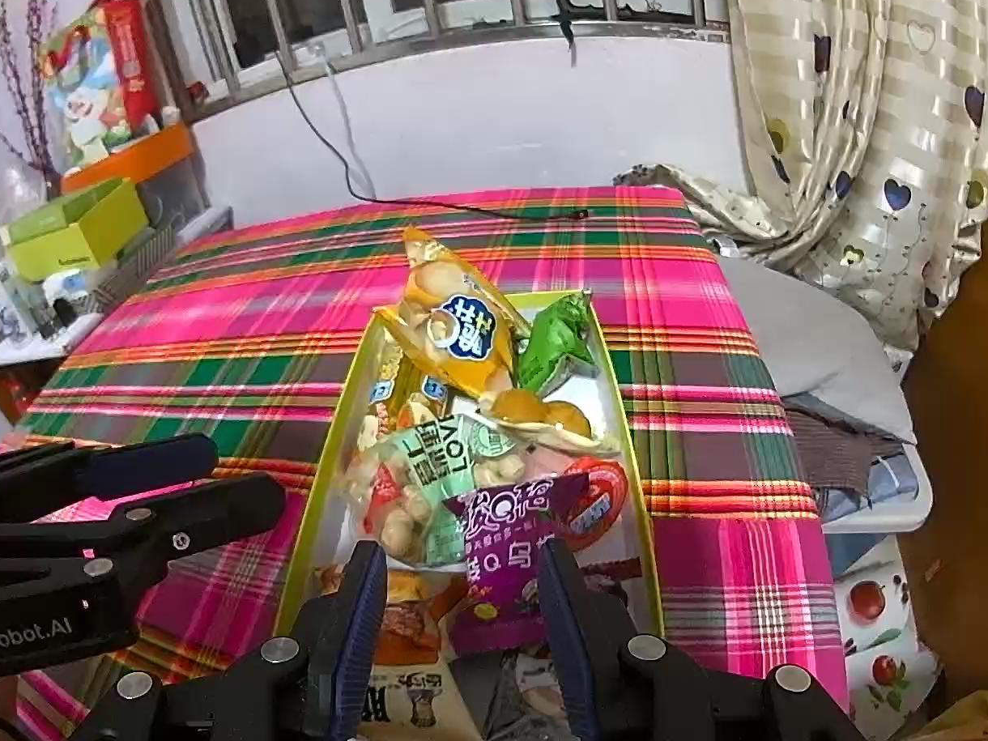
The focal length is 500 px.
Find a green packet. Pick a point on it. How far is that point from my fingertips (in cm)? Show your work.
Where the fingertips would meet: pixel (463, 560), depth ≈ 12.9 cm
Green packet: pixel (557, 353), depth ≈ 27.7 cm
Forward = object depth − fingertip depth = 27.7 − 12.9 = 14.8 cm
Right of the fingertips ≈ 5.5 cm
Down from the fingertips ≈ -7.6 cm
Distance = √(forward² + right² + down²) = √(14.8² + 5.5² + (-7.6)²) = 17.5 cm
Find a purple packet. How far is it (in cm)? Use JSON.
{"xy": [508, 525], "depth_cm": 17.4}
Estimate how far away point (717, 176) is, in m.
0.67
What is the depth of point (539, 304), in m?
0.33
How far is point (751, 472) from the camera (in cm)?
23.7
